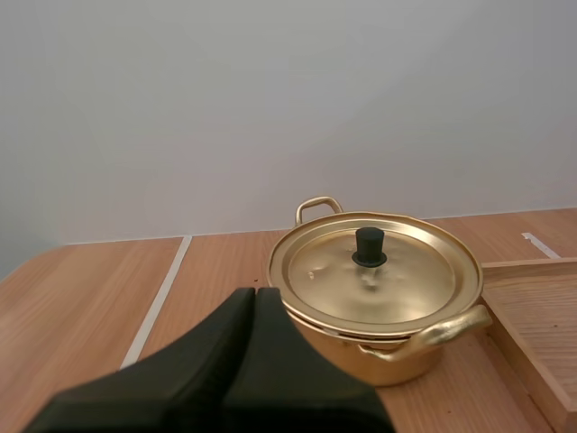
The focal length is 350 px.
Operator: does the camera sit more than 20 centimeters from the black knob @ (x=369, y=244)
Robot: Yes
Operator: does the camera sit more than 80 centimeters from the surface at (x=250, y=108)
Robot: No
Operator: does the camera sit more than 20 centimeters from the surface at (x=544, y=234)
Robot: Yes
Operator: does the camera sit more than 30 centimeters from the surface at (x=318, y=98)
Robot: Yes
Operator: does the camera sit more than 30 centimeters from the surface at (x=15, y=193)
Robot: Yes
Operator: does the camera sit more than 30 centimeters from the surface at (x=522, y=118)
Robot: Yes
